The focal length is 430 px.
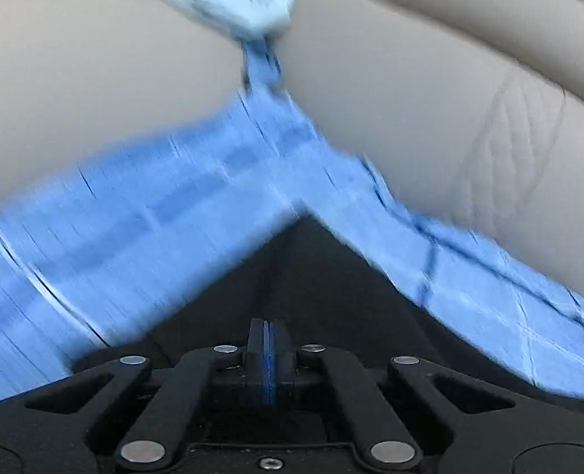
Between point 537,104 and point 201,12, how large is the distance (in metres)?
0.422

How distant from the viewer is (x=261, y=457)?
0.061 meters

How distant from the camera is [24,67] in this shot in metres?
0.277

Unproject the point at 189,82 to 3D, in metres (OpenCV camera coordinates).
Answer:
(-0.109, -0.165, 0.428)

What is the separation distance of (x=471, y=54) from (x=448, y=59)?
0.105ft

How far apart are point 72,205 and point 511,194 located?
0.453 metres

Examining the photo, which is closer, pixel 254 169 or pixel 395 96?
pixel 254 169

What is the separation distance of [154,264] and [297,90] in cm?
35.7

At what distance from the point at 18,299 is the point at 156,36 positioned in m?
0.319

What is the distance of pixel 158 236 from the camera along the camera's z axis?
297 millimetres

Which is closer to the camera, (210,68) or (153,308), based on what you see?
(153,308)

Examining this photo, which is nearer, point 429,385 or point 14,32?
point 429,385

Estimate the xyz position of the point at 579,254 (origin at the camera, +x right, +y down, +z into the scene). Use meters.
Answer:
(0.349, 0.022, 0.434)

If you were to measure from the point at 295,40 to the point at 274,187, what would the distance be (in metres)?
0.262

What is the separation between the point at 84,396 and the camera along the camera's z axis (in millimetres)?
78

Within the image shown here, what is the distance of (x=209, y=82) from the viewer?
45.4 centimetres

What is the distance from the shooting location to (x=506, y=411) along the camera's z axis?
6.8 centimetres

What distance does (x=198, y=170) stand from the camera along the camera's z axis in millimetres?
396

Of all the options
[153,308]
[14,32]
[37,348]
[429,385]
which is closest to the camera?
[429,385]

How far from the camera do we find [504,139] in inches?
17.67

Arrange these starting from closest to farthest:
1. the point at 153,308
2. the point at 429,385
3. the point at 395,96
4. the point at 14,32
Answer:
1. the point at 429,385
2. the point at 153,308
3. the point at 14,32
4. the point at 395,96

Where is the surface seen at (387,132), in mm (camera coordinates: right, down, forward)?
(117, -126, 499)

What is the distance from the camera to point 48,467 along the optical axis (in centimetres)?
5.0
